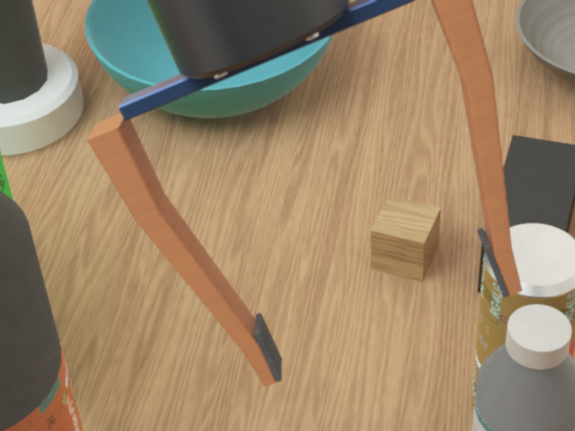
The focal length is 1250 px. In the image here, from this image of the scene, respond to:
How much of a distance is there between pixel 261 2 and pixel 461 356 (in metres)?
0.41

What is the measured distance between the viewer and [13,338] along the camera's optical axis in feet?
1.72

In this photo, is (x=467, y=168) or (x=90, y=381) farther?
(x=467, y=168)

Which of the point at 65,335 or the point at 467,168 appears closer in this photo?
the point at 65,335

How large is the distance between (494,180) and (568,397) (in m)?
0.20

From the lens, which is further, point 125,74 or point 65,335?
point 125,74

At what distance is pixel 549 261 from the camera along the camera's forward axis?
64.1 cm

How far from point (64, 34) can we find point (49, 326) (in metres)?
0.53

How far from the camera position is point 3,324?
1.694ft

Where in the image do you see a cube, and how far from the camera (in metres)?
[405, 238], 0.797 metres

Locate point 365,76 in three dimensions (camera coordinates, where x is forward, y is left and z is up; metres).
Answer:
(0.980, -0.061, 0.109)

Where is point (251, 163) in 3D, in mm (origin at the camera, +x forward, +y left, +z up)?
(911, 27, 38)

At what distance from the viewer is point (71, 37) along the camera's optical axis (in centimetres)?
103.8

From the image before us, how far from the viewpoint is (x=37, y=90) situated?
92.7 cm

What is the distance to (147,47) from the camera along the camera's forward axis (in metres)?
1.00

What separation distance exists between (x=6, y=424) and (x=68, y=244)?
0.32m

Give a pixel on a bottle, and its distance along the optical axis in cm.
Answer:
[531,377], 60.4 cm

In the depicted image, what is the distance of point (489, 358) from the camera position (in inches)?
24.86

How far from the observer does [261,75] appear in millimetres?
980
